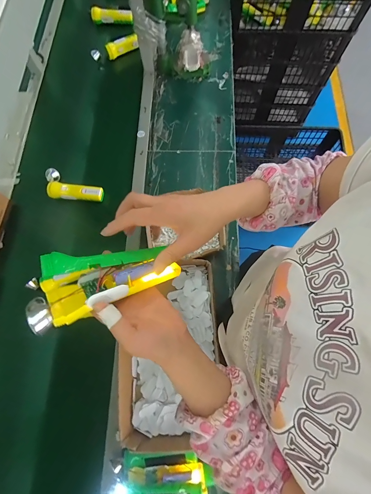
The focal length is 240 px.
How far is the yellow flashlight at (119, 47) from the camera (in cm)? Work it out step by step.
Edge pixels: (107, 52), (137, 40)
Actual size ≈ 12.7 cm
Apparent size = √((137 − 107)² + (52 − 40)²) = 32 px
Depth = focal length × actual size ÷ apparent size = 240 × 12.7 ÷ 32 = 95.2 cm
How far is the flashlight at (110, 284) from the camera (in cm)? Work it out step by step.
Edge pixels: (26, 322), (179, 265)
Actual size ≈ 20.1 cm
Apparent size = √((179 − 26)² + (322 − 265)²) = 163 px
Depth = focal length × actual size ÷ apparent size = 240 × 20.1 ÷ 163 = 29.6 cm
